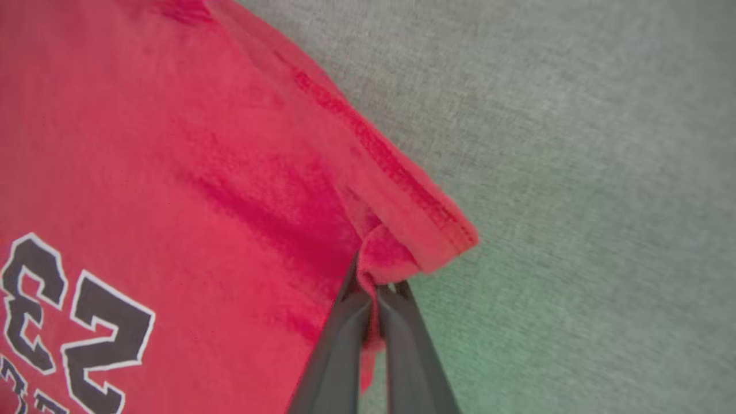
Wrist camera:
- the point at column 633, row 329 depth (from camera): 12.2 centimetres
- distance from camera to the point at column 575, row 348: 12.4 centimetres
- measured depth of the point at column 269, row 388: 13.5 centimetres
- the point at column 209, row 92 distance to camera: 13.0 centimetres
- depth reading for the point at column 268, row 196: 12.9 centimetres
